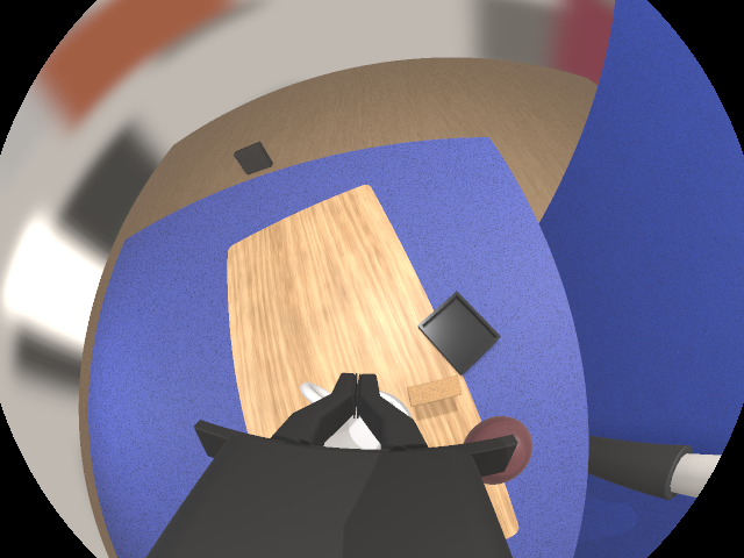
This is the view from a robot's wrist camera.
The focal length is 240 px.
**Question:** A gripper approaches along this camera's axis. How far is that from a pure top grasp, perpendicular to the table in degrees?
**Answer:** 28°

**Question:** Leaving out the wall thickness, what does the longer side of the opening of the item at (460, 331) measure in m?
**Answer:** 0.064 m

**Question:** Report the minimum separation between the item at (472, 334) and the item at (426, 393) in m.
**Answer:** 0.011 m

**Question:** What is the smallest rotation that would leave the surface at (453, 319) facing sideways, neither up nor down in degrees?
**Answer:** 90°

